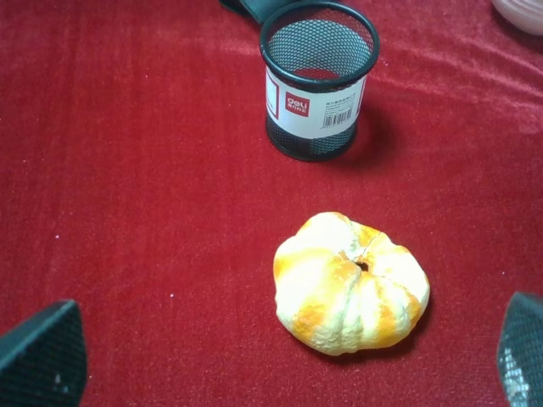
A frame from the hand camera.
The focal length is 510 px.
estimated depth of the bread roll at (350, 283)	13.4 inches.
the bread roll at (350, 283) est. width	4.2 inches.
